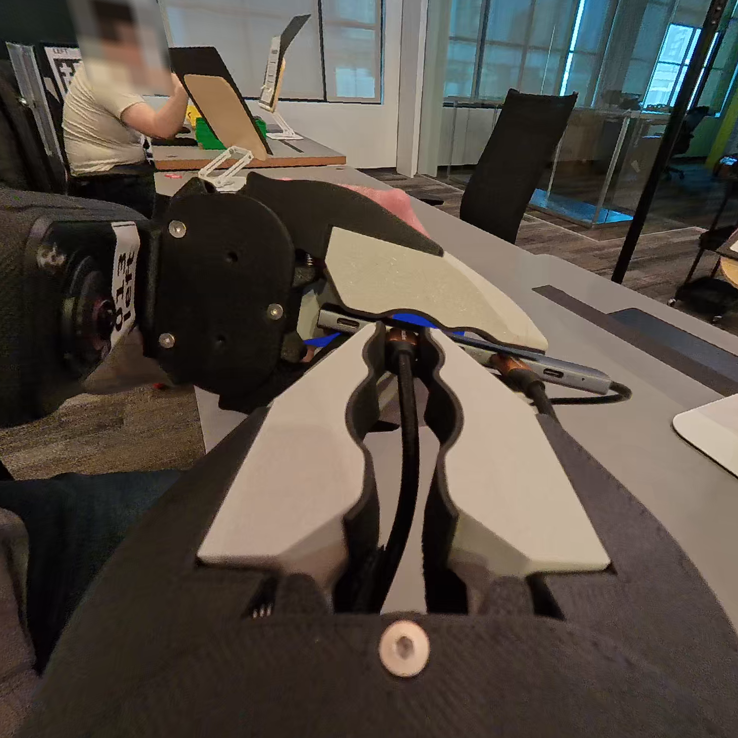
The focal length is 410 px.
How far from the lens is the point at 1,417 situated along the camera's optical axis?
80 millimetres

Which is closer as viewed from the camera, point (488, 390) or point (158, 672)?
point (158, 672)

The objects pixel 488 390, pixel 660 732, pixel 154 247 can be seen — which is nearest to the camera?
pixel 660 732

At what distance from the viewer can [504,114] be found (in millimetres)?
1400

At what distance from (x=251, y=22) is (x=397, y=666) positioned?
5.475 meters

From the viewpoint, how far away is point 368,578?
0.109 meters

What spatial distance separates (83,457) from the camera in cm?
133.9

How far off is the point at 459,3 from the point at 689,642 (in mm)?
6287

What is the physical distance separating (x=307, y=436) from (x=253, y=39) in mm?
5414

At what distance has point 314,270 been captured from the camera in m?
0.153

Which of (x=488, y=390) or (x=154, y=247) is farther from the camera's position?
(x=154, y=247)

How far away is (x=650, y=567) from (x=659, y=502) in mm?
367

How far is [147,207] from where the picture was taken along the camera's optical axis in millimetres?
2023

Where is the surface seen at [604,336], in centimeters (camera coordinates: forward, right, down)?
(58.3, 35.7, -4.9)

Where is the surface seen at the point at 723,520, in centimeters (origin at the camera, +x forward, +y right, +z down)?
(32.5, 30.8, 13.1)

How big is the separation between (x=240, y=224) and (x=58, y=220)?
0.066 metres

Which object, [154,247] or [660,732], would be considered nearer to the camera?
[660,732]

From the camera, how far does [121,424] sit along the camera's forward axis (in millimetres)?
1461

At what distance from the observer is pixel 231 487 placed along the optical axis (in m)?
0.077

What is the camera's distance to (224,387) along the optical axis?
160 millimetres

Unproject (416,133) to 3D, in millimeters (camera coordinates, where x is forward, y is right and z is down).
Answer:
(4907, 615, -2859)

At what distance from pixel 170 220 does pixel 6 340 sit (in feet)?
0.279

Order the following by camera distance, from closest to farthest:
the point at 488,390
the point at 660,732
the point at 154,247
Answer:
the point at 660,732, the point at 488,390, the point at 154,247
